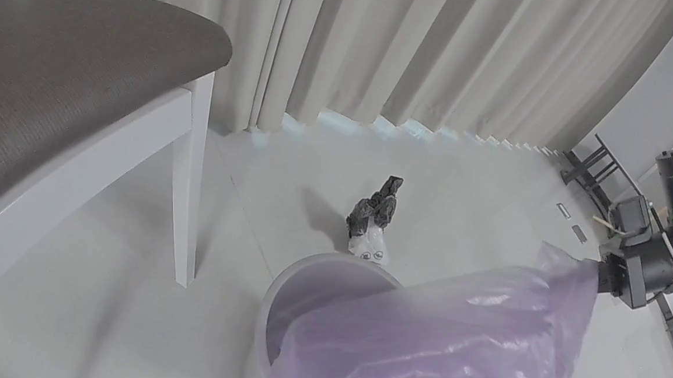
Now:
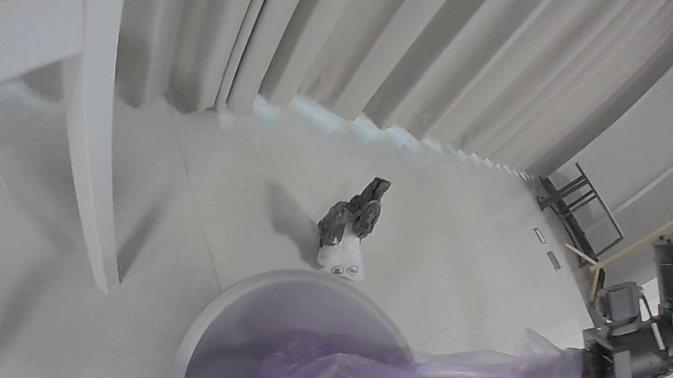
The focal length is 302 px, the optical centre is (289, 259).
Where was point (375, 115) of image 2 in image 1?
[390, 114]
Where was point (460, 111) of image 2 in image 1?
[470, 100]
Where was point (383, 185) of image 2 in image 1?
[397, 181]
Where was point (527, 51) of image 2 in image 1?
[527, 35]
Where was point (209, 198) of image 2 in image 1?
[255, 206]
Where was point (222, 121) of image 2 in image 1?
[255, 139]
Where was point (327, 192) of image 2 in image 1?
[352, 191]
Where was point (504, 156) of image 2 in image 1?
[521, 135]
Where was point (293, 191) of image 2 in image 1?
[324, 192]
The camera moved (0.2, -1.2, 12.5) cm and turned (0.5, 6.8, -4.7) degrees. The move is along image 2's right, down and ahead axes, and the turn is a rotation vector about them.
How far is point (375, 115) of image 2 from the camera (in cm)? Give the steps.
In image 1: (390, 114)
Lens distortion: too large to triangulate
Depth ≈ 95.0 cm
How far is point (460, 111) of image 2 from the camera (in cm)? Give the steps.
In image 1: (470, 100)
Lens distortion: too large to triangulate
Depth ≈ 107.5 cm
